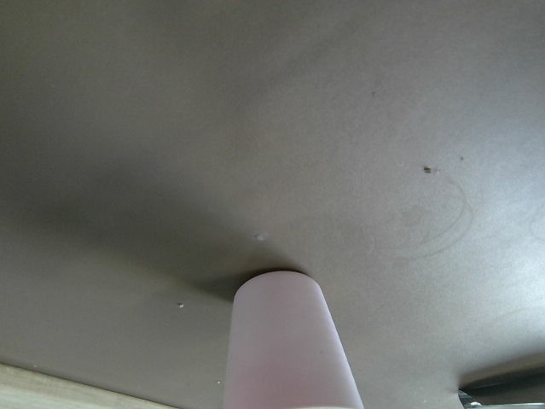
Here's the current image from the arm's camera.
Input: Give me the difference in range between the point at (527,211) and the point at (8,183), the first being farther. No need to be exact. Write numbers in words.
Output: Forty-nine millimetres.
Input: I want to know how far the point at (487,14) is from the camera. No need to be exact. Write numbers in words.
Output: One hundred forty millimetres.
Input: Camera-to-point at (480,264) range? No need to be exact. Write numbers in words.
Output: Two hundred sixty millimetres.
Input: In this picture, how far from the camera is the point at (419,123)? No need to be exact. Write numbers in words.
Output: One hundred seventy-two millimetres.
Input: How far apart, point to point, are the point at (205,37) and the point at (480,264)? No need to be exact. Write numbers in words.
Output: Two hundred twenty-five millimetres.
